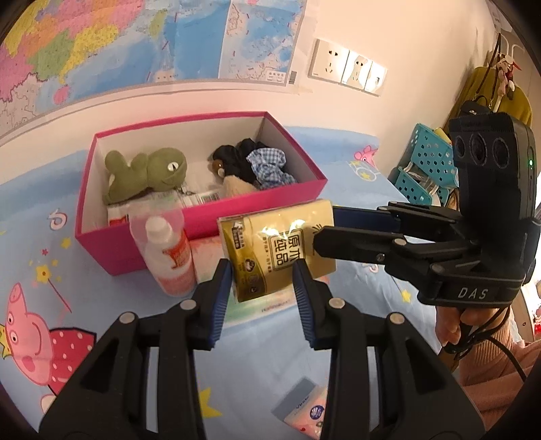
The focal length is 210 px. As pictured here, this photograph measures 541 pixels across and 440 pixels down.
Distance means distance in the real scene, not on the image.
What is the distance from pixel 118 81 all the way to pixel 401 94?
707mm

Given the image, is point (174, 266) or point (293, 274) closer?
point (293, 274)

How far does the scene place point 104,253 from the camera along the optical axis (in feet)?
0.529

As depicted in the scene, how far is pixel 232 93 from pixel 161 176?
0.194m

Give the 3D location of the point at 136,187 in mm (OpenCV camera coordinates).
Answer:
(-167, -34, 240)

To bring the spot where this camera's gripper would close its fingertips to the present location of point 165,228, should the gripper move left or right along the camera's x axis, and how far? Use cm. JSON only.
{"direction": "left", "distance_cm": 6.7}

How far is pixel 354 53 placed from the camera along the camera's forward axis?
31.9 centimetres

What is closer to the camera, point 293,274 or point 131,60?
point 293,274

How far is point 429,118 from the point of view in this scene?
23.58 inches

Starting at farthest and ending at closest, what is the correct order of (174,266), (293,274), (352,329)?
(174,266) > (293,274) > (352,329)

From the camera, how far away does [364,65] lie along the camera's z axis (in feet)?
1.137

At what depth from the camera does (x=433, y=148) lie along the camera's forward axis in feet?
1.857

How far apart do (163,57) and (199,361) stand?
0.395 meters

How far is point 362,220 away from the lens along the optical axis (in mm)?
139

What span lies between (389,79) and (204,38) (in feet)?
1.558

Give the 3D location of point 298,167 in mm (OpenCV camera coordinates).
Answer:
(52, -65, 287)

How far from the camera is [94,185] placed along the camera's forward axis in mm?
193

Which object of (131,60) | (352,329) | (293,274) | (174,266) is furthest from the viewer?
(131,60)

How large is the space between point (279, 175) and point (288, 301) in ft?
0.517

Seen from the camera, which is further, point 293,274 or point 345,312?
point 293,274

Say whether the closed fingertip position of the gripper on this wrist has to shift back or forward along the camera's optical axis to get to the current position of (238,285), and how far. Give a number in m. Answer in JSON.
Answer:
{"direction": "back", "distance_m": 0.018}

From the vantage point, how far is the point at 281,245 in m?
0.117

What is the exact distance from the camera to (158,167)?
9.71 inches

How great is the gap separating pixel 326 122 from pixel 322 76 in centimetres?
12.4

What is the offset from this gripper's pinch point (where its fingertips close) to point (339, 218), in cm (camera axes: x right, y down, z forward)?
(5.6, -3.1, 1.2)

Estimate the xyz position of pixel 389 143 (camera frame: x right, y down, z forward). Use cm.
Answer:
(45.4, -24.7, 61.5)

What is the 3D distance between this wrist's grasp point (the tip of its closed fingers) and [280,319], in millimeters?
117
